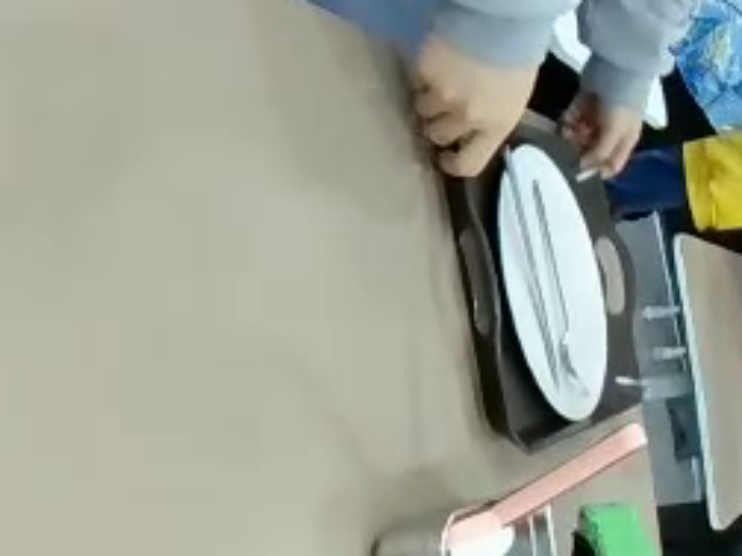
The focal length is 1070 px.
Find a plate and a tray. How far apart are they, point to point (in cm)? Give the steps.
Plate: pixel (534, 180), depth ≈ 96.4 cm
Tray: pixel (519, 416), depth ≈ 84.9 cm
Gap across the image ≈ 20.3 cm
Depth gap = 96.4 − 84.9 = 11.5 cm
Distance = √(gap across the image² + depth gap²) = √(20.3² + 11.5²) = 23.3 cm
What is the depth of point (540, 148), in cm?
100.1
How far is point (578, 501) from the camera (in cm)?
94.6
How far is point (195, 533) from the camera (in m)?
0.516
